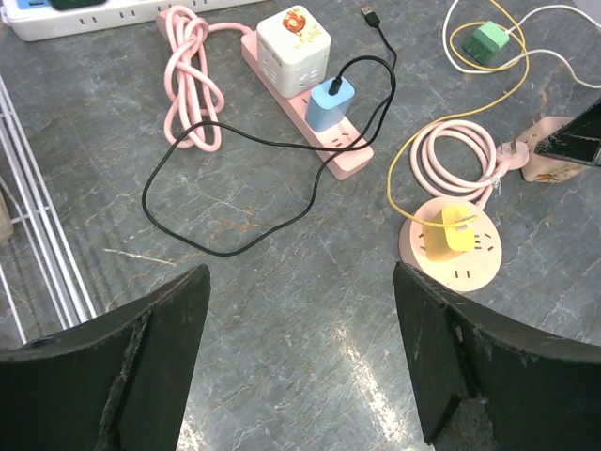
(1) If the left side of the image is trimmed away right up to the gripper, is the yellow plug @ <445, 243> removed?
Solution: No.
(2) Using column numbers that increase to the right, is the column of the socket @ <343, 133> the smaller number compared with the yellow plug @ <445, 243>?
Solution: Yes.
